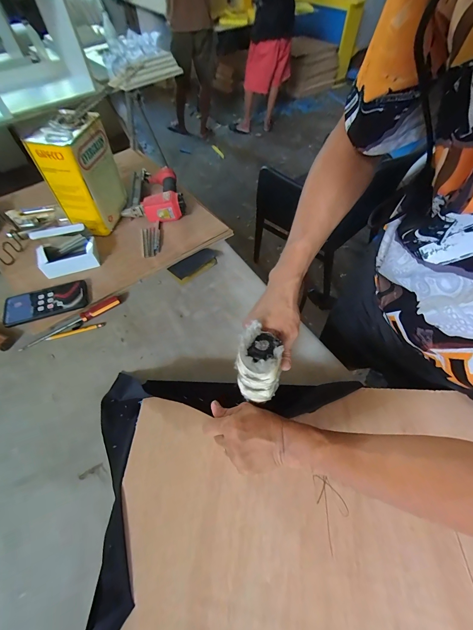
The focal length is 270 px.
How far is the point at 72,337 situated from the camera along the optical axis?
1.943ft

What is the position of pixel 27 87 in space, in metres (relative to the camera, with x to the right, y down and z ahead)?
(-1.250, -1.359, 1.634)

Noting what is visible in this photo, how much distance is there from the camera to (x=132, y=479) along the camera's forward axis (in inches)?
15.66

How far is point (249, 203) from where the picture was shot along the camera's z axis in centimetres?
203.2

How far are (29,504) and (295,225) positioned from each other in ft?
1.945

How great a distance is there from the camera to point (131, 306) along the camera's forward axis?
2.064 ft

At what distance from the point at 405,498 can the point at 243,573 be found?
0.218 metres

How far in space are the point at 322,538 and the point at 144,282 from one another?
23.23 inches

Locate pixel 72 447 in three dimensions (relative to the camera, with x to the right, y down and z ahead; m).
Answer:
(-0.280, 0.227, 0.468)

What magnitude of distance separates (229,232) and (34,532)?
710 mm

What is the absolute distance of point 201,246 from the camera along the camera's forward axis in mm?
722

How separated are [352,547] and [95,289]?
650 millimetres

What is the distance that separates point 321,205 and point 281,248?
156.0cm

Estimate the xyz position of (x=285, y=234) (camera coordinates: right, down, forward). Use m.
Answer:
(0.285, -0.475, 1.603)

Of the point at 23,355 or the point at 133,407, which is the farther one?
the point at 23,355

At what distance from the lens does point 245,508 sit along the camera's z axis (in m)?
0.369

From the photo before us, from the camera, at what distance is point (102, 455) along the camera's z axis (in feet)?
1.514

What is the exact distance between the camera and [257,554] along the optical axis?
342 millimetres

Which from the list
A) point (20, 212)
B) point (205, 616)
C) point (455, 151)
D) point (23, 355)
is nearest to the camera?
point (455, 151)

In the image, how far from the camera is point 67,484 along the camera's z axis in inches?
17.25

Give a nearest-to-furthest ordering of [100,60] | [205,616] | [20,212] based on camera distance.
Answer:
[205,616]
[20,212]
[100,60]

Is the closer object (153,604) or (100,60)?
(153,604)

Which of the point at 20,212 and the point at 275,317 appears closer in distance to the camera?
the point at 275,317
